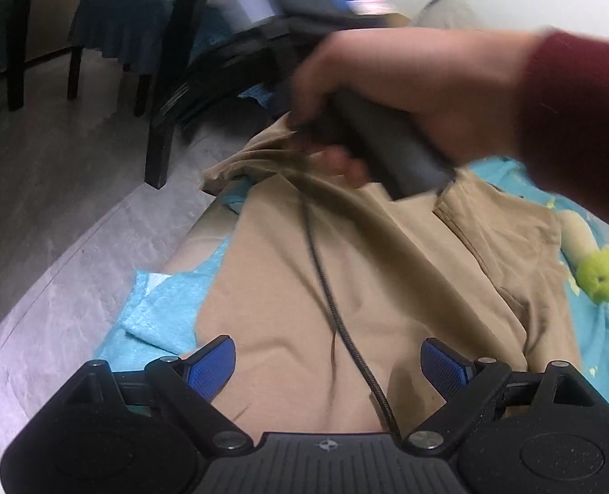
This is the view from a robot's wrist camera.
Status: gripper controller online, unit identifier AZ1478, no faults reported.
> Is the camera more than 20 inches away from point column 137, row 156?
yes
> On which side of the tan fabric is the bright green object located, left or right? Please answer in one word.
Right
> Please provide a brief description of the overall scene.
A tan garment is spread over light blue fabric, with a grey floor and dark furniture legs visible at the upper left. A person in a dark red sleeve holds a blurred black device above the garment, and a dark cord hangs in front of it. A black gripper with two blue pads occupies the bottom of the view.
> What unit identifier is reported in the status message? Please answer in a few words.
AZ1478
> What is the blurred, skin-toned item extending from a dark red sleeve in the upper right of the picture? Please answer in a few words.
A person's hand
